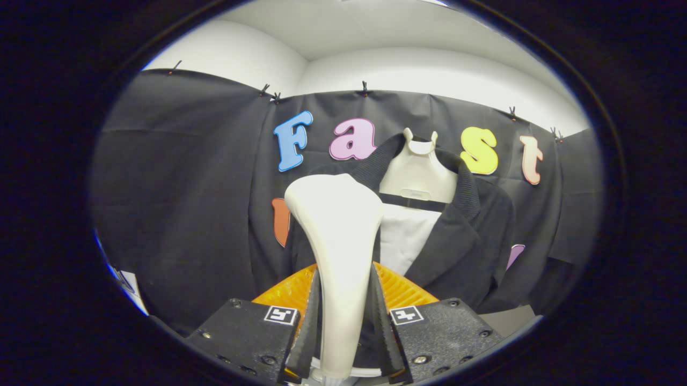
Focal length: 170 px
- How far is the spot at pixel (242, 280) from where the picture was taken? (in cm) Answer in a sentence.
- The depth of the spot at pixel (242, 280) is 70.8 centimeters.
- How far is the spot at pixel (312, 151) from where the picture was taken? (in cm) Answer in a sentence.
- The depth of the spot at pixel (312, 151) is 77.8 centimeters.
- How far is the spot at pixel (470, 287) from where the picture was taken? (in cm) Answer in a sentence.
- The depth of the spot at pixel (470, 287) is 18.2 centimeters.
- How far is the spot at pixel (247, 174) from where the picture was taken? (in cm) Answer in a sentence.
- The depth of the spot at pixel (247, 174) is 76.2 centimeters.
